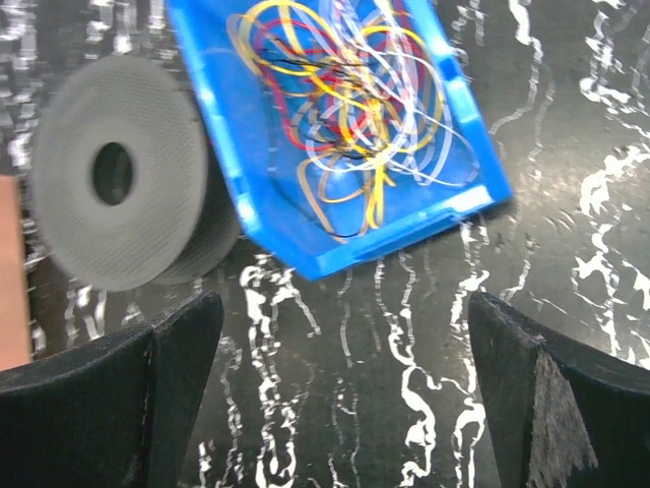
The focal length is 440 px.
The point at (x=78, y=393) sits 0.077 m from the camera.
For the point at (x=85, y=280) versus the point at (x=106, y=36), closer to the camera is the point at (x=85, y=280).
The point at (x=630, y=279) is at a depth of 0.280 m.
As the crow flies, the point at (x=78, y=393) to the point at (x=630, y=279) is 0.321 m.
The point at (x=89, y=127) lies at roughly 0.400 m from the camera.
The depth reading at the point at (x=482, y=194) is 0.269 m.
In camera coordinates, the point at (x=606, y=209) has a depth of 0.286 m.
